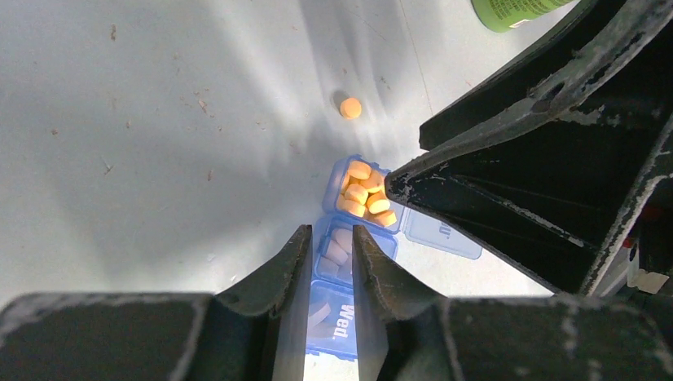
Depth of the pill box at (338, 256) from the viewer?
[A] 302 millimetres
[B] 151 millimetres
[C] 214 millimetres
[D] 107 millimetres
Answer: B
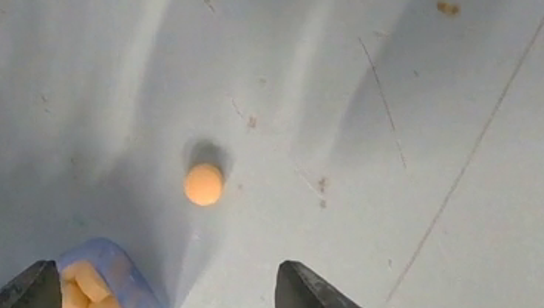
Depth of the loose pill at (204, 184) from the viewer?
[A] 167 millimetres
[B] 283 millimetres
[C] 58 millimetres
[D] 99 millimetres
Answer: A
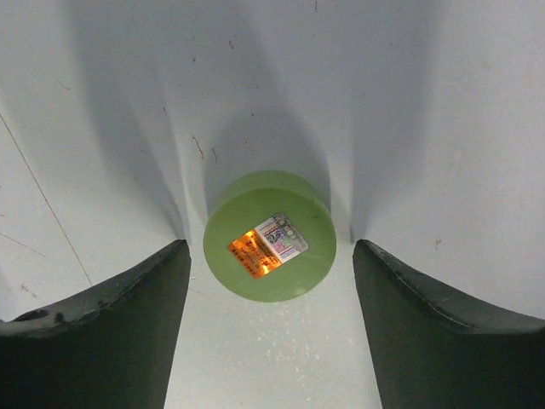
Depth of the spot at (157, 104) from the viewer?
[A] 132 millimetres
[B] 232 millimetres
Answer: A
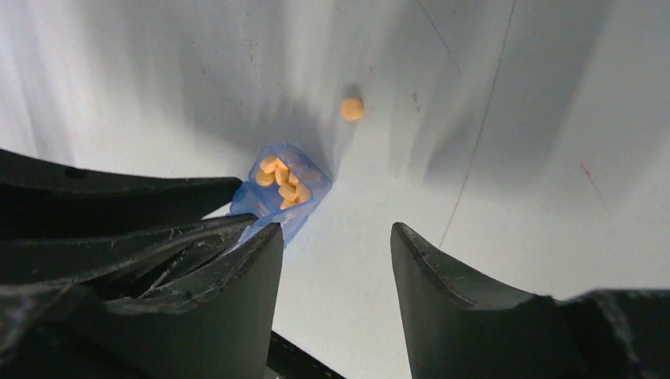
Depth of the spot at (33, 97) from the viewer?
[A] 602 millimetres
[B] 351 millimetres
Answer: B
